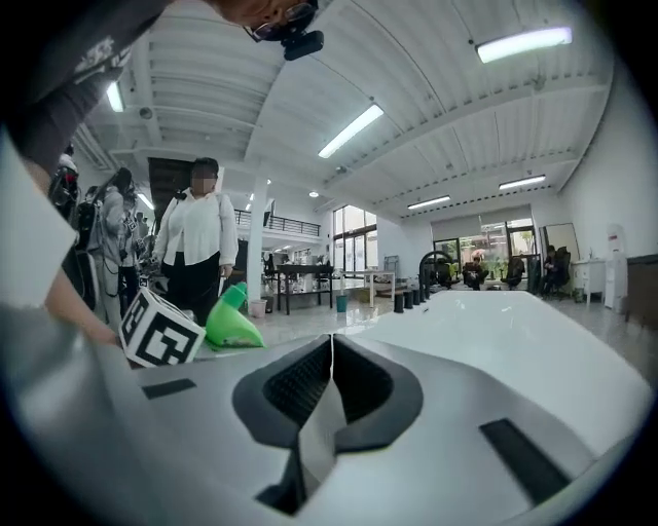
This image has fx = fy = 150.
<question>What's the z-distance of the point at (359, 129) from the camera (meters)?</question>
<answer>1.715 meters</answer>
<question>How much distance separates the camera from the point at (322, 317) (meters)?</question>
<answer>2.480 meters</answer>
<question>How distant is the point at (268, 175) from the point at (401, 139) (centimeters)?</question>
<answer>252.4 centimeters</answer>
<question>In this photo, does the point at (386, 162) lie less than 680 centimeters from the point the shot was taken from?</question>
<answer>yep</answer>
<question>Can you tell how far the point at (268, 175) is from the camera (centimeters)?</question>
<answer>278.5 centimeters</answer>
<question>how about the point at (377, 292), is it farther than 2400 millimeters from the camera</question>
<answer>yep</answer>
